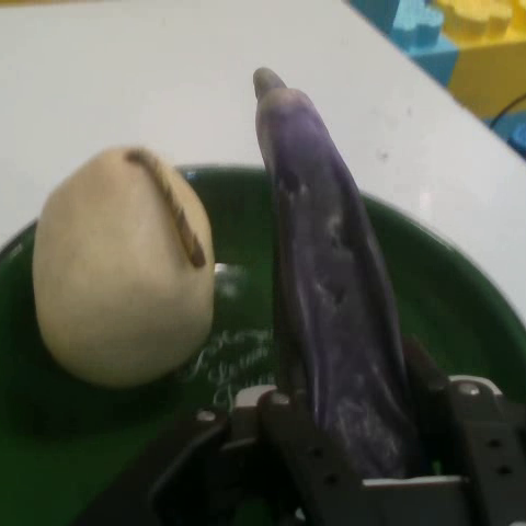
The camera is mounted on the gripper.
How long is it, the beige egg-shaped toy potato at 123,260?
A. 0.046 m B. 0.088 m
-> B
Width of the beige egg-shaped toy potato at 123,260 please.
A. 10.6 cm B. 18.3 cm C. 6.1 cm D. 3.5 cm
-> C
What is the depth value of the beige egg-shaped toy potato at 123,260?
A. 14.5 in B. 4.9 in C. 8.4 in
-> C
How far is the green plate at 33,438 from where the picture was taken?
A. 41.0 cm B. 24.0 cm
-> B
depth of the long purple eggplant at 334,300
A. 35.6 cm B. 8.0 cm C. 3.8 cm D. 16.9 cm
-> D
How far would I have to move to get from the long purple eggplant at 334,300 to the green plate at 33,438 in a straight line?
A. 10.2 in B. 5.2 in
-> B
